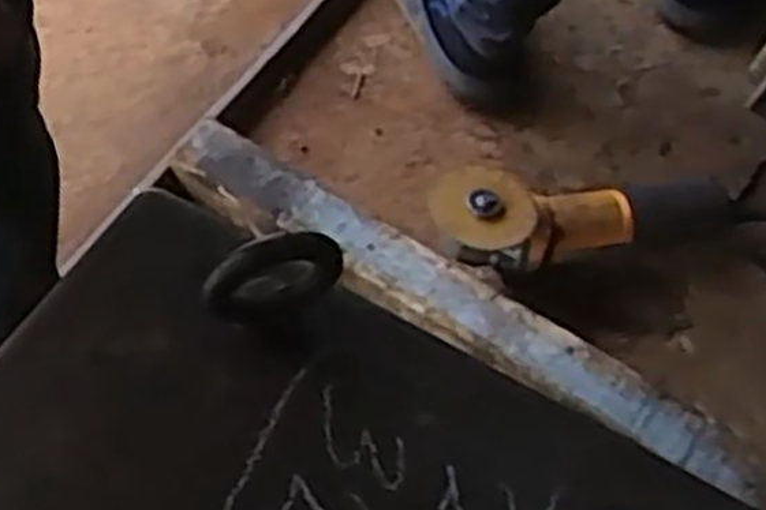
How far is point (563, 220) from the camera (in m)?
0.956
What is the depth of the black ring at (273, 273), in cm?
30.2
